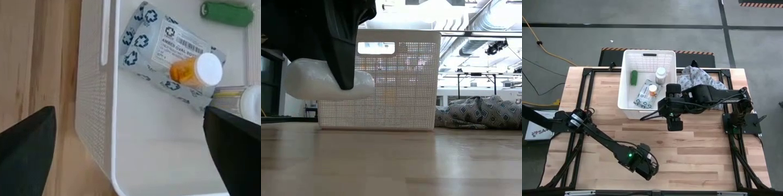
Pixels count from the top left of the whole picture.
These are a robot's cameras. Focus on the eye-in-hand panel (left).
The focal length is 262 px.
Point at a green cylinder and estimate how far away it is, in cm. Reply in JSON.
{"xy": [226, 11], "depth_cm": 48.7}
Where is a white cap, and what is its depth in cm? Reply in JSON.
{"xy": [210, 69], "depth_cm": 35.2}
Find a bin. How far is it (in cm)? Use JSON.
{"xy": [97, 87], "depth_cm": 25.2}
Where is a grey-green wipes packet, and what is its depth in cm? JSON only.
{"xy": [157, 47], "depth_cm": 40.6}
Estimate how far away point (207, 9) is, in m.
0.482
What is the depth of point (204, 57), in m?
0.351
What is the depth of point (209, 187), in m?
0.225
